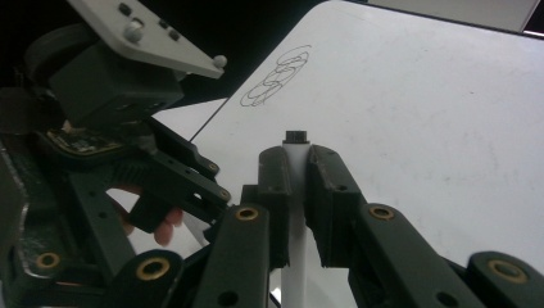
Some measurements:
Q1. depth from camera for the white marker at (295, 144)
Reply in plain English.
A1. Depth: 11.5 centimeters.

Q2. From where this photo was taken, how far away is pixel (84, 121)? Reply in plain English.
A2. The depth is 10.5 centimeters.

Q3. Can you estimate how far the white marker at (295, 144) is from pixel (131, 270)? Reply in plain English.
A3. 7.5 centimeters or so.

